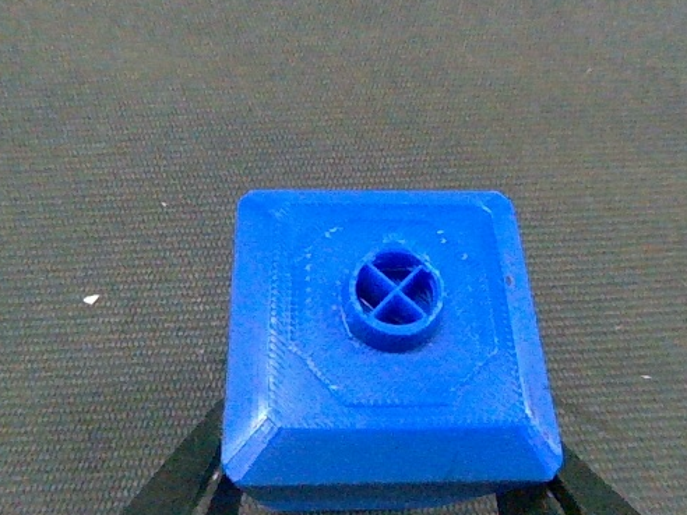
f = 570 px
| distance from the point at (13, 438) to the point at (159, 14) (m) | 0.153 |
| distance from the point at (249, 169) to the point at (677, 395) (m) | 0.140 |
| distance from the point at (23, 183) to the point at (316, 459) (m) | 0.149 |
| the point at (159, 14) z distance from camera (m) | 0.208 |
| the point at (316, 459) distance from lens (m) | 0.072 |
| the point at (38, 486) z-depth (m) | 0.137 |
